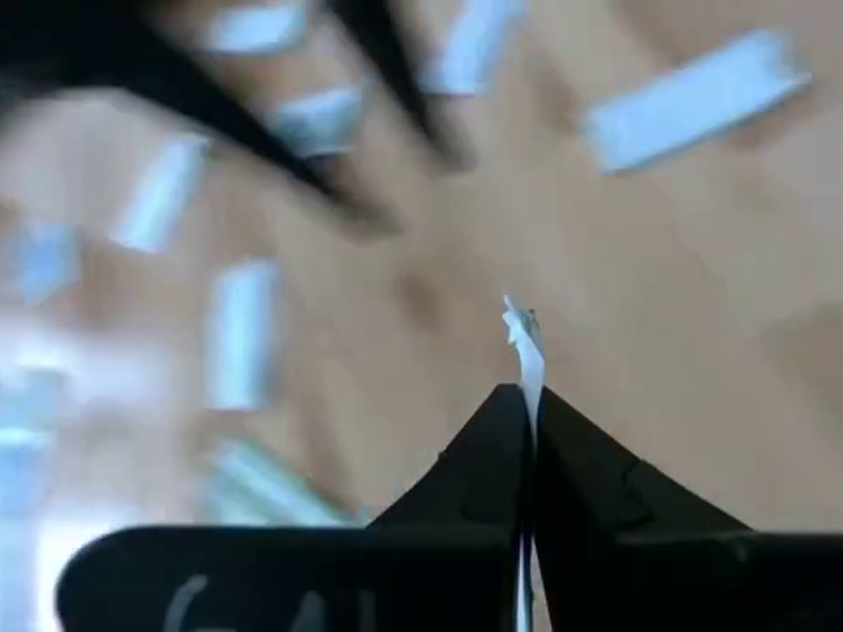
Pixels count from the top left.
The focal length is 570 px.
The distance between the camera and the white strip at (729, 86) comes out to 254 mm.
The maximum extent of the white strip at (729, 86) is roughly 93 mm.
